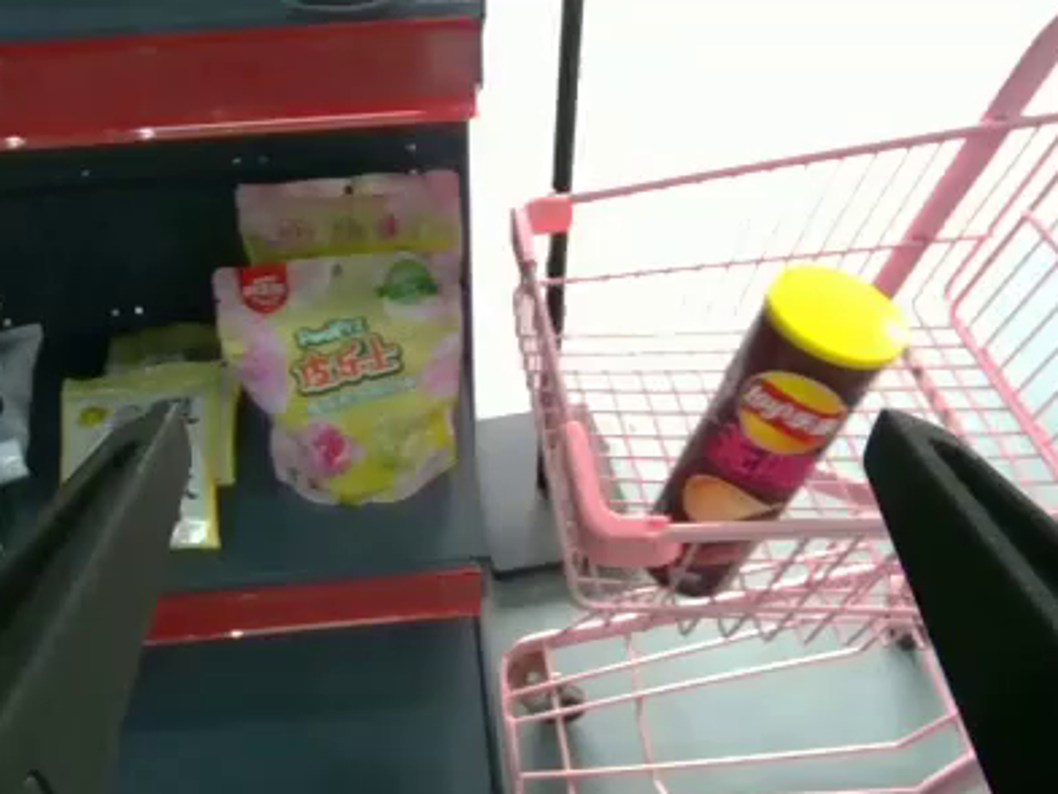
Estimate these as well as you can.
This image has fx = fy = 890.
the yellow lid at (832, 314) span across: 6.2 cm
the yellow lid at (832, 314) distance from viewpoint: 40.0 cm
